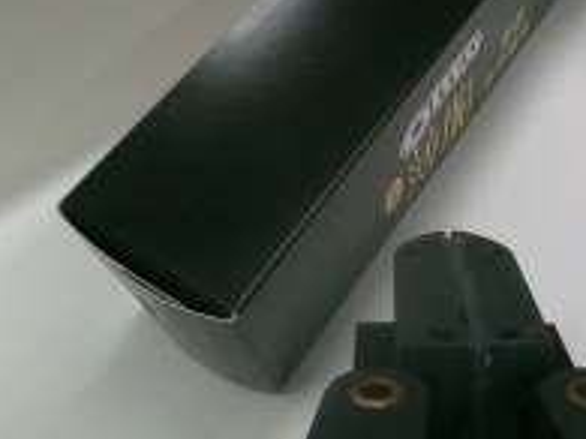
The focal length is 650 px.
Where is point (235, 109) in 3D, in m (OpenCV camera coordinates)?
(-0.012, -0.024, 0.146)

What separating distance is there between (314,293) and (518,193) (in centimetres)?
7.8

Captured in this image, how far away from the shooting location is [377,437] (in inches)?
2.49

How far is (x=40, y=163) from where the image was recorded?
0.21 m

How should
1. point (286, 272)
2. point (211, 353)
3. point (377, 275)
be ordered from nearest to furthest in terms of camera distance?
point (286, 272) → point (211, 353) → point (377, 275)

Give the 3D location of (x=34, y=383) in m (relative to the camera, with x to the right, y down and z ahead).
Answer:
(-0.069, 0.044, 0.184)

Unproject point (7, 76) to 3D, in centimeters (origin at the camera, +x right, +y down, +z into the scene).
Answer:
(-7.8, -3.9, 19.4)

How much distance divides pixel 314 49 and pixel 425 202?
0.07 metres

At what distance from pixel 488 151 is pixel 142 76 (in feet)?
0.37

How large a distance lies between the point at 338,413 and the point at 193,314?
67mm

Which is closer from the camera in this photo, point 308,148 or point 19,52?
point 308,148

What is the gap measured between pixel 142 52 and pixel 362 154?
0.335ft

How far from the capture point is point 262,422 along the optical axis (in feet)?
0.56

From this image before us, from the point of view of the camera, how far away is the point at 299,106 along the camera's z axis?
0.14 m

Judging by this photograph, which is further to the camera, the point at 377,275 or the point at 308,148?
the point at 377,275

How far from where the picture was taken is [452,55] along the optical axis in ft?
0.51

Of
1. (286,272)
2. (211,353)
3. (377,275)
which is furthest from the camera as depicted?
(377,275)

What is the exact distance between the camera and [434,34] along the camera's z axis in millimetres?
151

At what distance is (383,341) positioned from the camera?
0.09 metres

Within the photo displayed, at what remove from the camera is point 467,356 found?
3.08 inches

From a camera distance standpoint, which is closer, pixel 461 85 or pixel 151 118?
pixel 151 118

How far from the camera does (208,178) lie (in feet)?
0.45
